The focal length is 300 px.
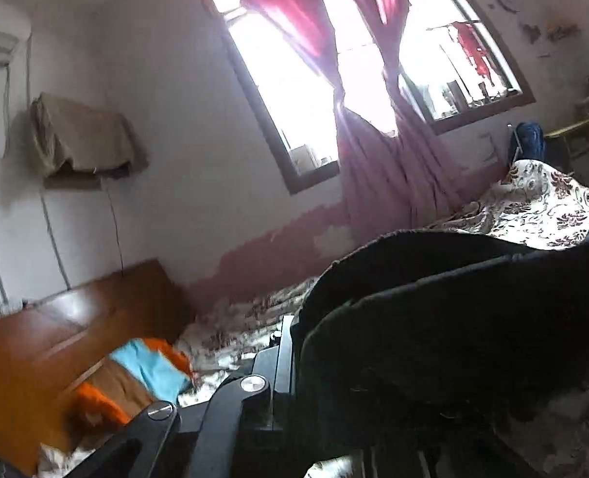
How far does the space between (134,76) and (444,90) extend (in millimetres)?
1942

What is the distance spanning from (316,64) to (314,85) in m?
0.127

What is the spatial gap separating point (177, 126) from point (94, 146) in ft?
1.691

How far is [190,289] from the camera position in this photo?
1.656m

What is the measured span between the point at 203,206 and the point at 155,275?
46.4cm

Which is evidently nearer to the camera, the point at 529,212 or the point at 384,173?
the point at 529,212

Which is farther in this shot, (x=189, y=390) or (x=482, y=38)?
(x=482, y=38)

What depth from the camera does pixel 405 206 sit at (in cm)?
144.9

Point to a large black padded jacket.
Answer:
(476, 314)

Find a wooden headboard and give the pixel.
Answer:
(39,362)

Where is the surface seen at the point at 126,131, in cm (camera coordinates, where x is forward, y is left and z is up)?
(158.2, 105.3, 67.8)

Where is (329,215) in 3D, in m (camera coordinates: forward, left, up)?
(1.560, -0.183, 0.122)

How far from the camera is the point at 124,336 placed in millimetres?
1041

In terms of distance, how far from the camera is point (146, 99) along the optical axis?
1563 millimetres

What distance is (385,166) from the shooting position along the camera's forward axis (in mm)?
1443

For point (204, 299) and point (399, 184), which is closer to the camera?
point (399, 184)

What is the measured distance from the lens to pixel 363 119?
1.462 m

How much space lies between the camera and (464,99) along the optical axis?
1450 mm

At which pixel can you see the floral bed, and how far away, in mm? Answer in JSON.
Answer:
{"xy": [545, 197], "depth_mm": 998}

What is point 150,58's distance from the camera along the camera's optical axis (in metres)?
1.540
